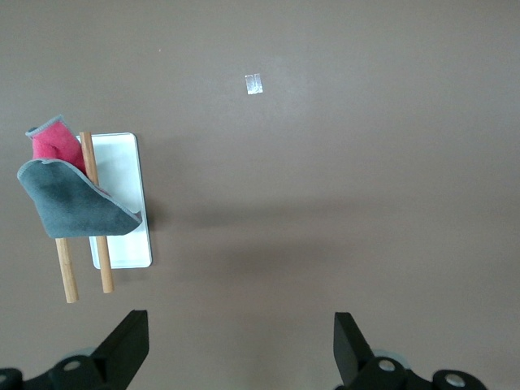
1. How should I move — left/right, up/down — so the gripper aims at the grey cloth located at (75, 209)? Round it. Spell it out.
Nine inches to the left, then one inch up
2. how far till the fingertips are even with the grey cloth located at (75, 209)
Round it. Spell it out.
Ten inches
